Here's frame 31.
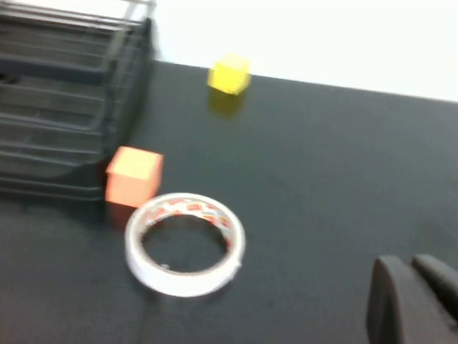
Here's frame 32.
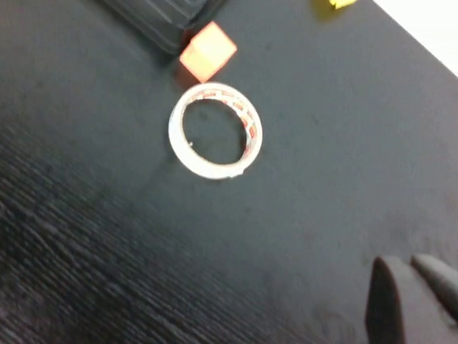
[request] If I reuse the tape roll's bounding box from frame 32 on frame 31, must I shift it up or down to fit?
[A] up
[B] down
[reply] B
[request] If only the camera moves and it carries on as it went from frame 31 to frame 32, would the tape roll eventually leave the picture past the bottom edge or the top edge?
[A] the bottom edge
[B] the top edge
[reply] B
